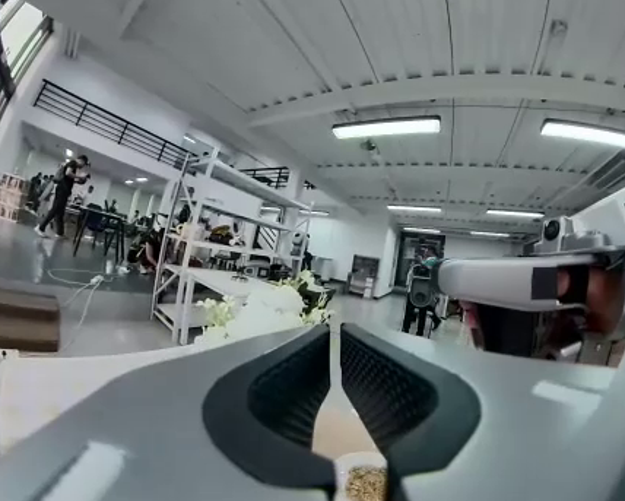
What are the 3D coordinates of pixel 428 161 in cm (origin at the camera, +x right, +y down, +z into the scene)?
(188.4, -142.4, 309.4)

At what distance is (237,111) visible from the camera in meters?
2.65

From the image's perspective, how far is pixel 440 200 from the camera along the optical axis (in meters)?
4.35

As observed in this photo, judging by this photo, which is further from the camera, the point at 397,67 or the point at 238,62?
the point at 238,62

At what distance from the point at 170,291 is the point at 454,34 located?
3980 millimetres

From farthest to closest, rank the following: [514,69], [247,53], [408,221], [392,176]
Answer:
[408,221]
[392,176]
[247,53]
[514,69]

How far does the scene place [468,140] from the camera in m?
2.27

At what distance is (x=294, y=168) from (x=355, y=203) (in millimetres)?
1647

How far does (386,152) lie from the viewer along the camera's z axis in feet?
10.40

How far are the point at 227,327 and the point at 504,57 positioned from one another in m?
2.41

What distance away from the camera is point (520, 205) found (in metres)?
3.60

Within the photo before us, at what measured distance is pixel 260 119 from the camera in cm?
259.6

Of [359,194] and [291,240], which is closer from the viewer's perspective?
[291,240]

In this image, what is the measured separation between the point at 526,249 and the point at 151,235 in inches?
315.35

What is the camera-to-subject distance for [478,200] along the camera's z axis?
3992 mm

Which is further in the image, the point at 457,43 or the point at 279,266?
the point at 279,266

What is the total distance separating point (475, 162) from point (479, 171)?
0.751ft

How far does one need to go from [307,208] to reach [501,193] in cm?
384.0

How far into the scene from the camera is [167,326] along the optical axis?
228.4 centimetres

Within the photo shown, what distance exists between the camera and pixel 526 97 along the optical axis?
108.7 cm

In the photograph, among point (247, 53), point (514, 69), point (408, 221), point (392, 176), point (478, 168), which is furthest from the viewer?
point (408, 221)

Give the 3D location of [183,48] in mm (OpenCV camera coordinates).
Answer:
(-1449, -2058, 1602)

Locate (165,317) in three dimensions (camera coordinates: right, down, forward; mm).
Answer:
(-1682, 805, 2324)
